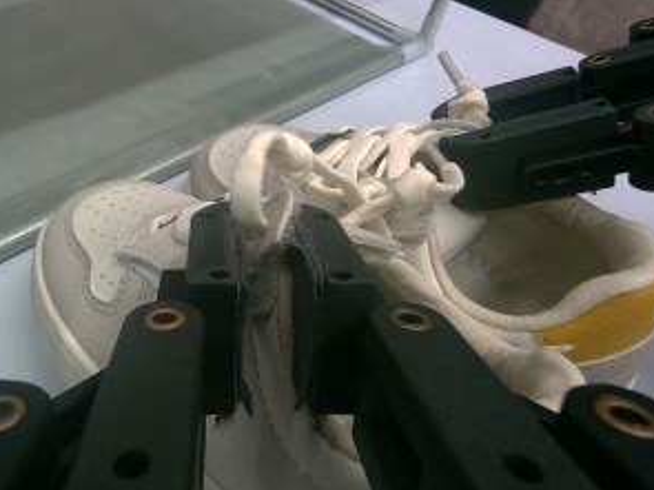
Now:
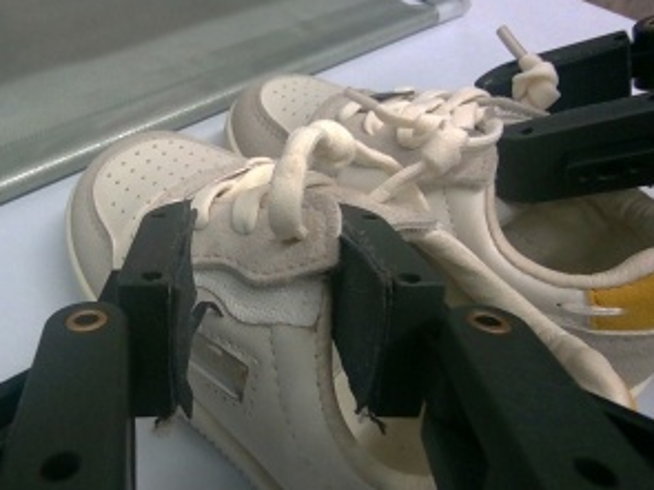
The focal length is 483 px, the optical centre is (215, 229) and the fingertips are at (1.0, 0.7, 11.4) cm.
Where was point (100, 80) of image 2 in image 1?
[79, 135]
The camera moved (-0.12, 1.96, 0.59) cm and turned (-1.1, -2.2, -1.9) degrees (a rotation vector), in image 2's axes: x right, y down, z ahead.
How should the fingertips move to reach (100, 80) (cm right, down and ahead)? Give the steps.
Same point in image 1: (79, 135)
Lens distortion: small
Without the rotation = (79, 135) rotated by (1.1, 2.2, 1.9) degrees = (102, 122)
Disparity in y = 122 - 80 = 42 px
Pixels from centre = 122 - 229 = -107 px
Depth = (focal length * move down - pixels from centre * move ahead) / disparity = (483 * 1.96 - (-107) * 0.59) / 42 = (946.68 - (-63.13)) / 42 = 1009.81 / 42 = 24.0 cm
Right of the camera = (x - centre x) * depth / focal length = (100 - 215) * 24.0 / 483 = -5.7 cm
Down from the camera = (y - centre y) * depth / focal length = (80 - 229) * 24.0 / 483 = -7.4 cm
From the fingertips = (right, down, depth) - fingertips = (-5.7, -7.4, 24.0) - (1.0, 0.7, 11.4) = (-6.7, -8.1, 12.6) cm
Between the fingers? no
